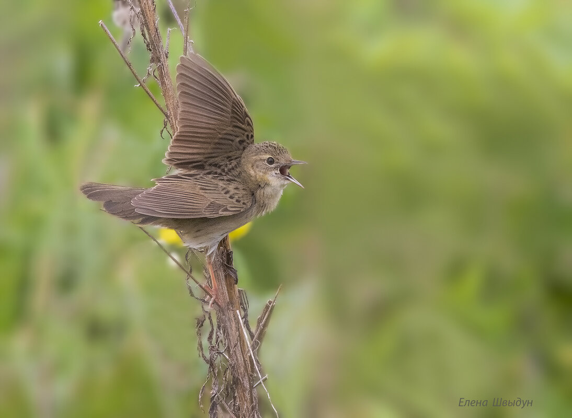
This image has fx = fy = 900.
Is the brown streaked bird seen at [206, 168] nearer the camera than the thin twig seen at [132, 68], or is it the reverse? -> Closer: the thin twig
